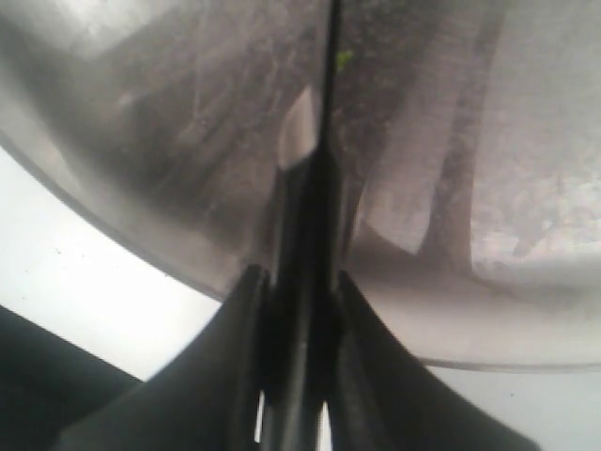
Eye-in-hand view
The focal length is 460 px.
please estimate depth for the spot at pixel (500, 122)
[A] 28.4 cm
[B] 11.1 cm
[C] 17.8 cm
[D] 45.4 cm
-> B
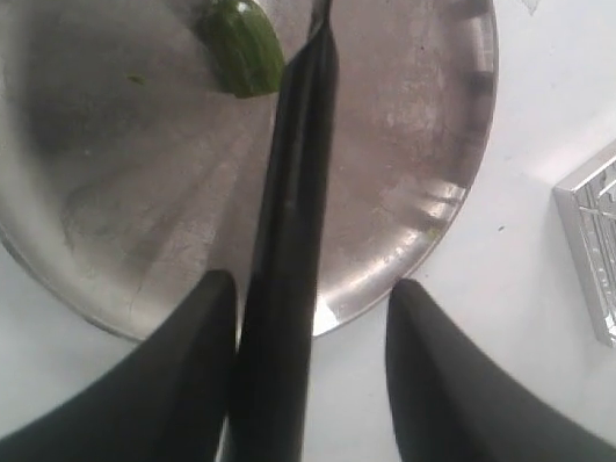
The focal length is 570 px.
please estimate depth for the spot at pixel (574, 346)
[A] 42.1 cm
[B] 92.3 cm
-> A
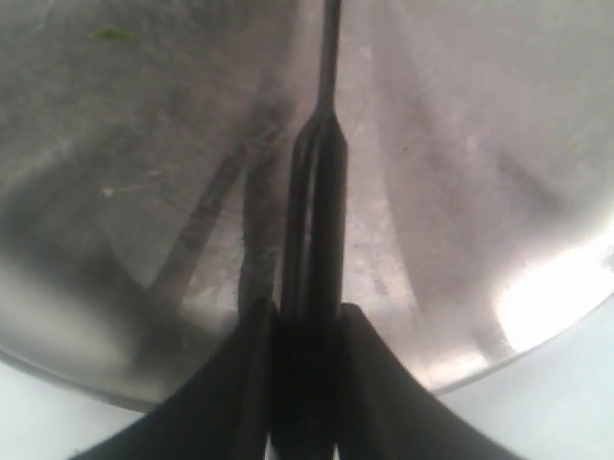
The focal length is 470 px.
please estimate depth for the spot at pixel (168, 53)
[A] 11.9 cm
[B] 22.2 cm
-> A
